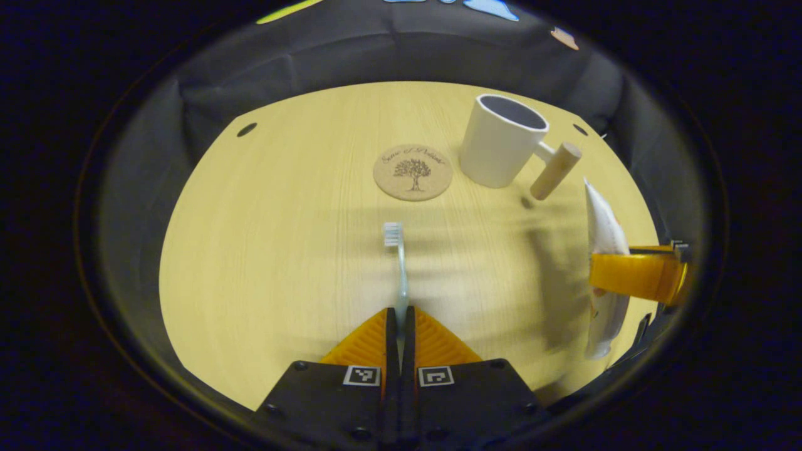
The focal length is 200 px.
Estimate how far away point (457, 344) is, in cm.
8.8
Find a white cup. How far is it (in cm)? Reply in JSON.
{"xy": [508, 127], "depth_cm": 13.2}
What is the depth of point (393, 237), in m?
0.142
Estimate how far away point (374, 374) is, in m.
0.059
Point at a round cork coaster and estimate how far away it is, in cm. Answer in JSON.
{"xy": [413, 171], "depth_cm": 20.9}
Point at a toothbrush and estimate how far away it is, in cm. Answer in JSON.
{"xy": [393, 229], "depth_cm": 14.1}
